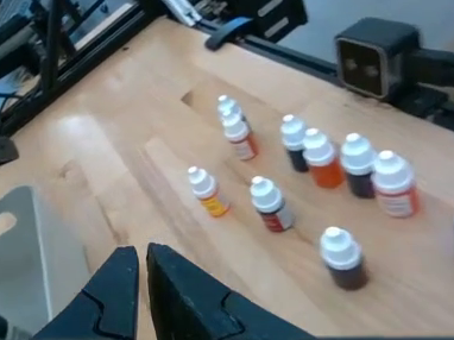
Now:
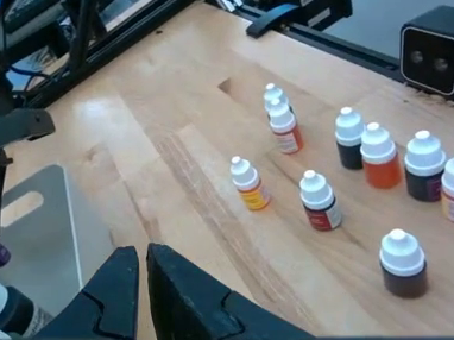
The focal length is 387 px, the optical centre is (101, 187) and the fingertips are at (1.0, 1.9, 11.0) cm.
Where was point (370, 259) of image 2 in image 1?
[319, 255]
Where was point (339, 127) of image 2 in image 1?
[284, 134]
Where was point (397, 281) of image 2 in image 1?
[339, 274]
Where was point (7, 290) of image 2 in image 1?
out of view
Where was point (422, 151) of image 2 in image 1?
[354, 152]
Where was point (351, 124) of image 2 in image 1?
[294, 130]
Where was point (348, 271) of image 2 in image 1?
[300, 269]
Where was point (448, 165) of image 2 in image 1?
[376, 164]
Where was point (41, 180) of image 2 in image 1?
[11, 201]
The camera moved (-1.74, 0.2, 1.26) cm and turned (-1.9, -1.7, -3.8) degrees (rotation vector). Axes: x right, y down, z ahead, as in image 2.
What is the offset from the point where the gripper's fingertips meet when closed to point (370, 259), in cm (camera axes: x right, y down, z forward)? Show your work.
Same point in image 1: (319, 255)
Lens distortion: small
With the camera's turn undone = (319, 255) rotated by (1.9, 1.7, 3.8) degrees = (328, 258)
Shift in x = 328 - 370 = -42 px
Pixels from centre = 328 - 101 = 227 px
Depth = (focal length * move right - pixels from centre * move ahead) / shift = (387 * (-1.74) - 227 * 1.26) / (-42) = (-673.38 - 286.02) / (-42) = -959.4 / (-42) = 22.8 cm
Right of the camera: about 16.1 cm
Down from the camera: about 4.3 cm
From the fingertips = (right, down, depth) - fingertips = (16.1, 4.3, 22.8) - (1.0, 1.9, 11.0) = (15.1, 2.4, 11.8) cm
Would closing now pinch that exact spot? no
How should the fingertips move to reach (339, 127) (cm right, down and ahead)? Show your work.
Same point in image 1: (284, 134)
Lens distortion: small
With the camera's turn undone = (284, 134) rotated by (1.9, 1.7, 3.8) degrees = (303, 133)
Shift in x = 303 - 339 = -36 px
Pixels from centre = 303 - 101 = 202 px
Depth = (focal length * move right - pixels from centre * move ahead) / shift = (387 * (-1.74) - 202 * 1.26) / (-36) = (-673.38 - 254.52) / (-36) = -927.9 / (-36) = 25.8 cm
Right of the camera = (x - centre x) * depth / focal length = (339 - 101) * 25.8 / 387 = 15.9 cm
Down from the camera = (y - centre y) * depth / focal length = (127 - 187) * 25.8 / 387 = -4.0 cm
From the fingertips = (right, down, depth) - fingertips = (15.9, -4.0, 25.8) - (1.0, 1.9, 11.0) = (14.9, -5.9, 14.8) cm
Would closing now pinch that exact spot? no
